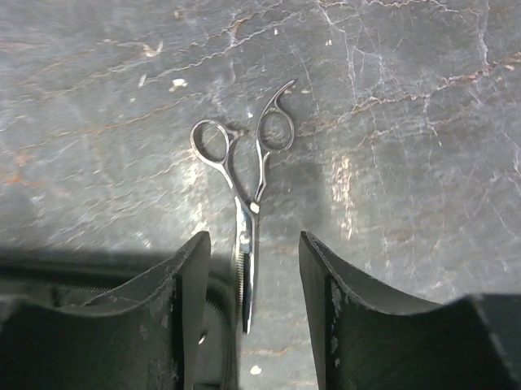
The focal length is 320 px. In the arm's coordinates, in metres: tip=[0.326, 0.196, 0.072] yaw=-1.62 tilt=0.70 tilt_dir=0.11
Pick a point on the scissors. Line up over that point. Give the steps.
Scissors: pixel (245, 263)
Spot straight below the gripper: (267, 214)
Error right in the image ≈ -0.014 m
Error up in the image ≈ -0.035 m
Image right, in the arm's axes = (cos(yaw), sin(yaw)) = (cos(-1.62), sin(-1.62)) = (-0.049, -0.999)
Image up, in the arm's axes = (-sin(yaw), cos(yaw)) = (0.999, -0.049)
Move = error right × image right + error up × image up = -0.014 × (-0.049, -0.999) + (-0.035) × (0.999, -0.049) = (-0.034, 0.016) m
New position = tip + move = (0.326, 0.196) + (-0.034, 0.016) = (0.292, 0.212) m
Distance to move = √((-0.034)² + 0.016²) = 0.038 m
Lined up to begin with (within 0.02 m)? 0.038 ≥ 0.02, so no
